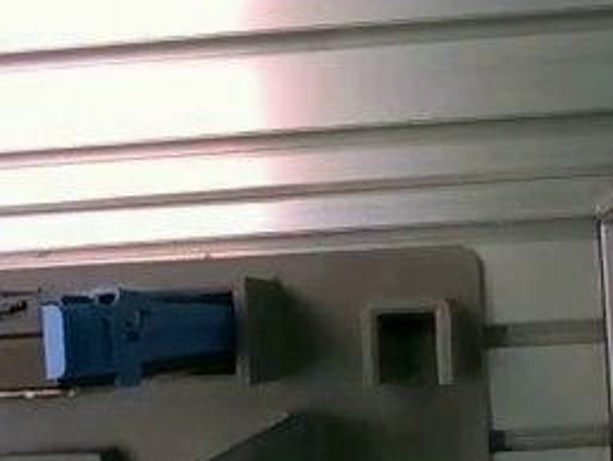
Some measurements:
Between the surface at [320, 292] and the surface at [141, 256], the distance is 0.07m.
Looking through the camera, the surface at [320, 292] is about 0.36m away.
The scene depth at the surface at [385, 235] is 0.36m.
In camera coordinates, the surface at [332, 256] has a depth of 0.36m.
From the lens, the surface at [141, 256] is about 0.38m away.
A straight line from the surface at [514, 385] to the surface at [363, 10] would be 0.16m long.
As far as I can tell, the surface at [514, 385] is 0.35m from the camera.
